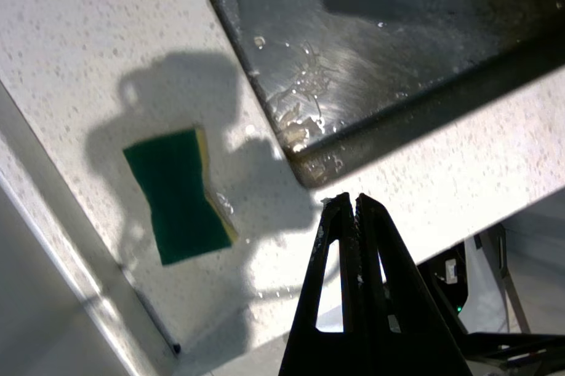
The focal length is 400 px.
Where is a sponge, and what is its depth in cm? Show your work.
Pixel: (167, 158)
Opposite edges: (161, 136), (199, 254)
Apparent span = sqrt((199 - 161)^2 + (254 - 136)^2) = 124 px
Actual span ≈ 9.1 cm
Depth = focal length * actual span / apparent span = 400 * 9.1 / 124 = 29.4 cm
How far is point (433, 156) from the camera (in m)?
0.339
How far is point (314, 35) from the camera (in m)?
0.322
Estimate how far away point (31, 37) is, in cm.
27.7
